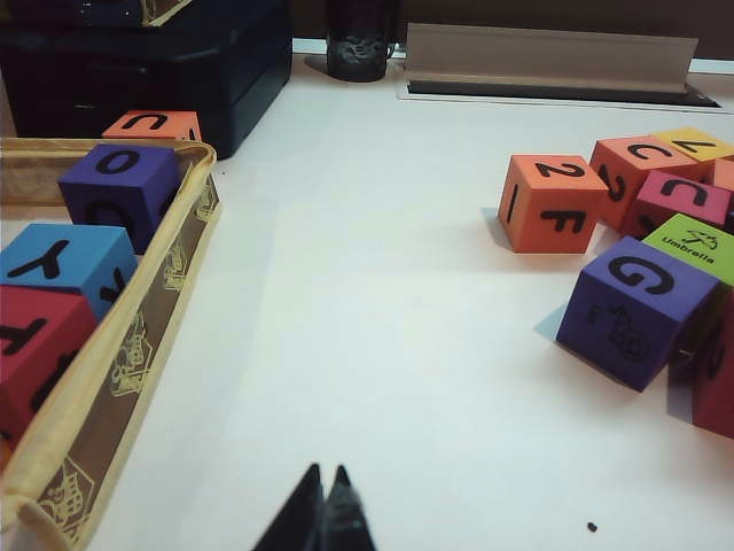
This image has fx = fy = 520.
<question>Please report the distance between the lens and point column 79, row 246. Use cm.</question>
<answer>It's roughly 25.5 centimeters from the lens.</answer>
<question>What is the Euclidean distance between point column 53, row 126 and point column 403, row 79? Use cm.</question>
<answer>I get 38.6 centimeters.</answer>
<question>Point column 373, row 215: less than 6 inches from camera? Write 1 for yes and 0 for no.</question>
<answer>0</answer>
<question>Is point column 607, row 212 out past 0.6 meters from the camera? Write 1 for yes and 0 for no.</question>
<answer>0</answer>
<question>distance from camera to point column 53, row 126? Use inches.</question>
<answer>About 16.6 inches from the camera.</answer>
